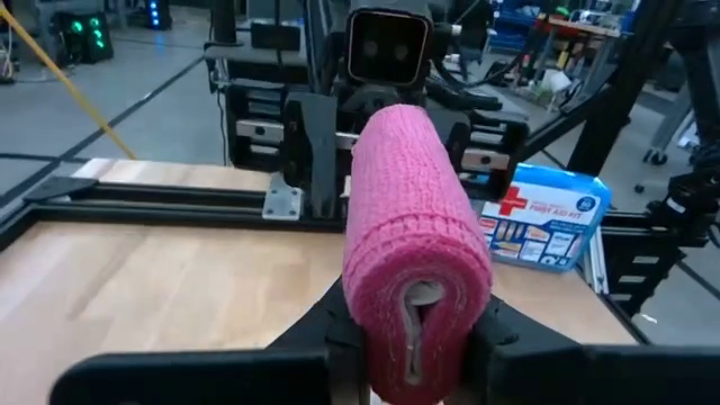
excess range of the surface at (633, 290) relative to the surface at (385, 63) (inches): 16
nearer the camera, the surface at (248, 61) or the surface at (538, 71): surface at (248, 61)
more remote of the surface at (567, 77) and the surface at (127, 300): surface at (567, 77)
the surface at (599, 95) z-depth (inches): 17
